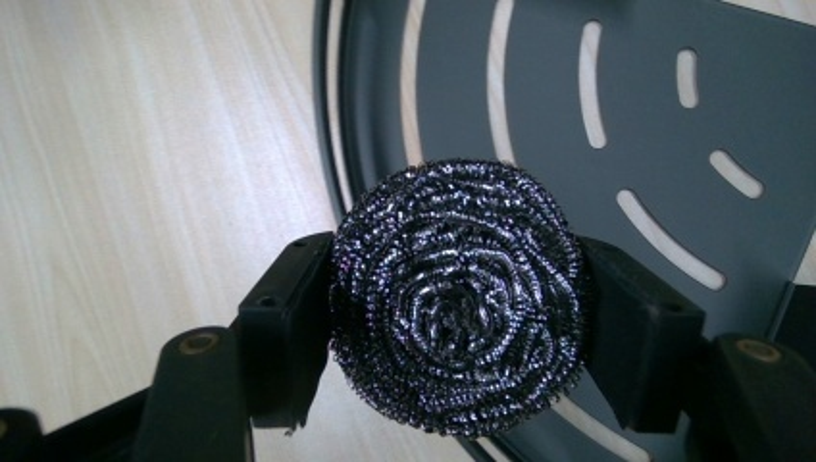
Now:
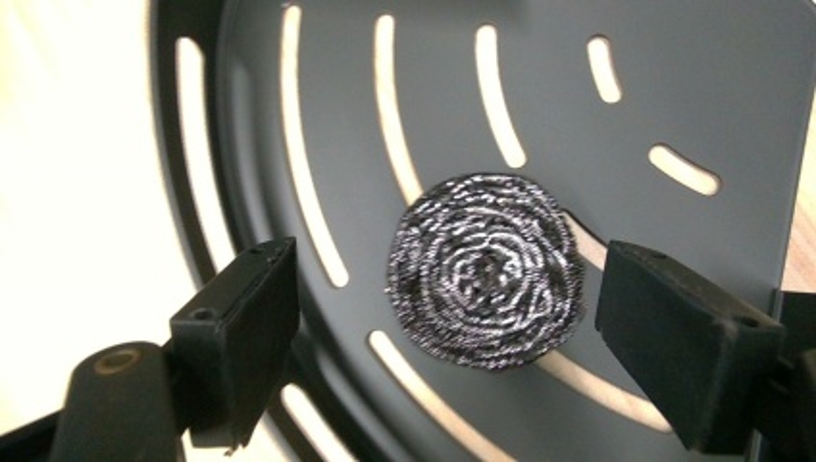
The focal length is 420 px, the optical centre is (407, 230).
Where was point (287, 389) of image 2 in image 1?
hidden
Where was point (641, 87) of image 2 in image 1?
[716, 99]
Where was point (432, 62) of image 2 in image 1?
[540, 46]
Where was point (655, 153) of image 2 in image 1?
[715, 156]
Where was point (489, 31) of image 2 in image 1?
[595, 27]
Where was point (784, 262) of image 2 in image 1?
[801, 261]
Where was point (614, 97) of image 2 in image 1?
[691, 103]
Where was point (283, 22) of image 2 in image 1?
out of view
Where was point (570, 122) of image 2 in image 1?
[650, 118]
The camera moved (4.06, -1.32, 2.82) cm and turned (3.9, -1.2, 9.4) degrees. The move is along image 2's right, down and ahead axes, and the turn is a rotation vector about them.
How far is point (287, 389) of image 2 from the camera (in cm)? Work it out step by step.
Match in image 1: hidden, so can't triangulate
Depth ≈ 16.4 cm
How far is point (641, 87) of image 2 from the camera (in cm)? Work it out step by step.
Match in image 1: (716, 99)
Lens distortion: small
Corrected for the turn = (716, 99) rotated by (-3.9, 1.2, -9.4) degrees = (699, 79)
Shift in x = 699 - 641 = 58 px
Pixels from centre = 699 - 407 = 292 px
Depth = (focal length · move right - pixels from centre · move ahead) / shift = (420 · 4.06 - 292 · 2.82) / 58 = (1705.2 - 823.44) / 58 = 881.76 / 58 = 15.2 cm
